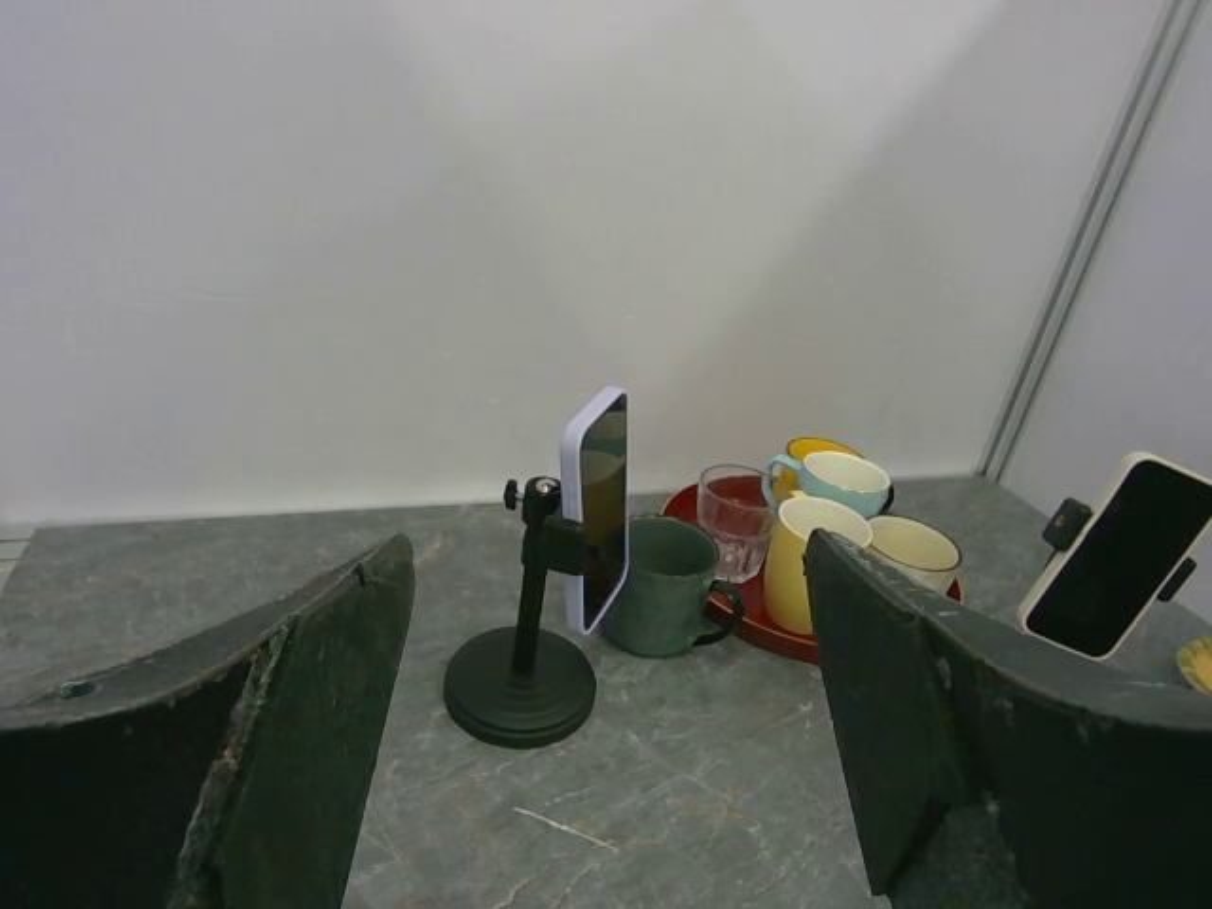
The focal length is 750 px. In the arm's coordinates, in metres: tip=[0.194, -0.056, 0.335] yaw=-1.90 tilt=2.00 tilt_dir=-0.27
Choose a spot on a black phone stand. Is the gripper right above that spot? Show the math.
Black phone stand: at (519, 690)
Spot straight below the gripper: below the picture
Offset right in the picture ~ -0.027 m
Offset up in the picture ~ 0.280 m
Picture right, in the arm's axes = (cos(yaw), sin(yaw)) = (cos(-1.90), sin(-1.90)) = (-0.323, -0.946)
Picture up, in the arm's axes = (-sin(yaw), cos(yaw)) = (0.946, -0.323)
Move = offset right * picture right + offset up * picture up = -0.027 * (-0.323, -0.946) + 0.280 * (0.946, -0.323) = (0.274, -0.065) m
New position = tip + move = (0.194, -0.056) + (0.274, -0.065) = (0.468, -0.121) m
Distance to move = sqrt(0.274**2 + (-0.065)**2) = 0.282 m
Lined up (within 0.02 m)? 0.282 >= 0.02, so no
